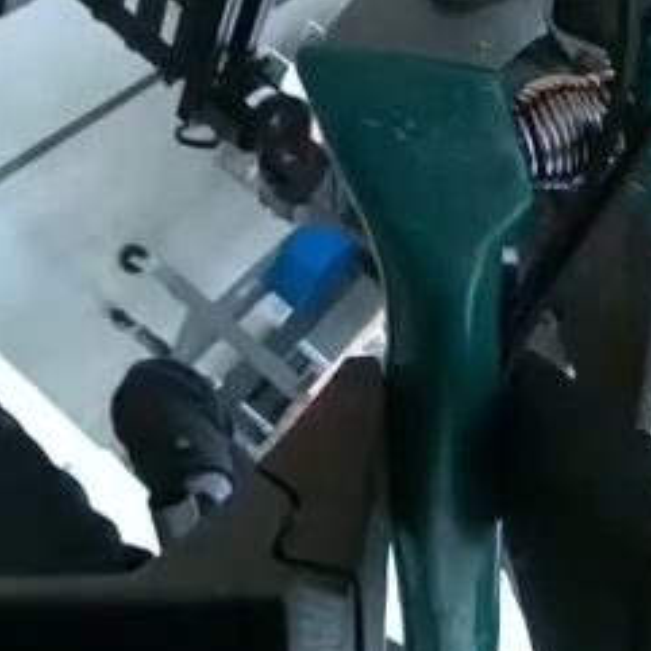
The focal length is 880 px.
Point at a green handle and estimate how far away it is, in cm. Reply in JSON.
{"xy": [414, 117], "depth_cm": 9.5}
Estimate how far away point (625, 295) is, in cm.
12.8
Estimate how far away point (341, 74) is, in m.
0.096
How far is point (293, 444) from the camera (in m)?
0.079
